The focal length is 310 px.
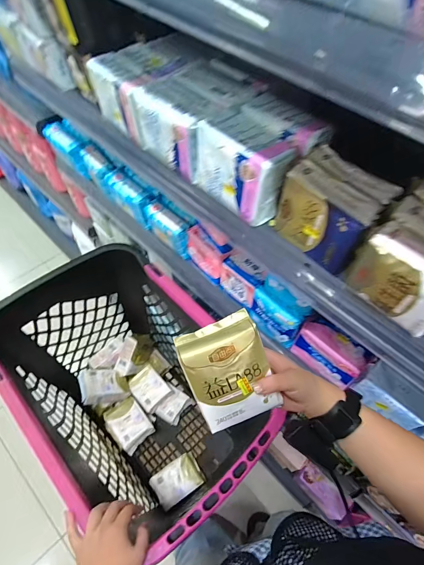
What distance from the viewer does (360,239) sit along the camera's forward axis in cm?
34.6

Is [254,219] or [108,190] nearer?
[254,219]

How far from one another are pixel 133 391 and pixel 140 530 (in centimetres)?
49.0

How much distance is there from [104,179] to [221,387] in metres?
0.626

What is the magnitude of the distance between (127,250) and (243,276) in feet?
0.958

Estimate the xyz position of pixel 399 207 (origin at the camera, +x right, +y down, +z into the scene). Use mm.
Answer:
(212, -82, 353)

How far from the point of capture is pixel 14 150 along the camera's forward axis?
139.5cm

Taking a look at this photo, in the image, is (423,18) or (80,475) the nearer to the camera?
(423,18)

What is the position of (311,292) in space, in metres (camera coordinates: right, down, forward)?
(0.140, 0.017, 0.432)

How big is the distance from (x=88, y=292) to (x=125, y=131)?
15.16 inches

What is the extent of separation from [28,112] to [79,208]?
313mm

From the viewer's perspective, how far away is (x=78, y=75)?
632 mm

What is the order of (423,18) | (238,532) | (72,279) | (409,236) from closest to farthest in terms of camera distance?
(423,18) < (409,236) < (72,279) < (238,532)

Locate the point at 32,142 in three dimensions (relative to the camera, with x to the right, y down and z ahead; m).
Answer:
(-0.630, -0.482, 1.194)

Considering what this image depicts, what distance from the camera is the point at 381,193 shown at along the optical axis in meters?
0.369

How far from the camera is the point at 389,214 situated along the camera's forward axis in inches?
13.65

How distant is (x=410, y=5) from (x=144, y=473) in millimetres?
984

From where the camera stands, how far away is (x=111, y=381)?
0.861 metres

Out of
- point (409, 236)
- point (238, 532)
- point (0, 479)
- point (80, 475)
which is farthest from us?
point (0, 479)

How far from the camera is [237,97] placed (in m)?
0.480

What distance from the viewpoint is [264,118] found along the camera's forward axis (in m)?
0.446

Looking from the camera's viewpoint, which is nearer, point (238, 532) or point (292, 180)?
point (292, 180)

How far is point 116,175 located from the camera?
2.508ft
